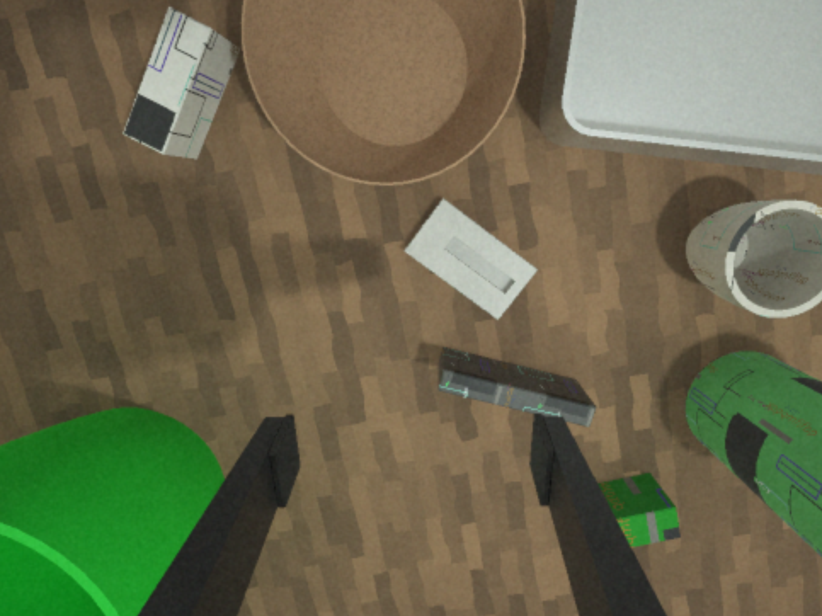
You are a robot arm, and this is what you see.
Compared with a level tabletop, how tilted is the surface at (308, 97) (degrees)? 60
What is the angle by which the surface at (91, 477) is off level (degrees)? 84
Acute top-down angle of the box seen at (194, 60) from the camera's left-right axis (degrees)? 64
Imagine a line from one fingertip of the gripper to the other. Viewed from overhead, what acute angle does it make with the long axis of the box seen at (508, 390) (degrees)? 15
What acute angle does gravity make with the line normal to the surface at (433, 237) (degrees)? 0
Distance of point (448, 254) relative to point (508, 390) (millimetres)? 80
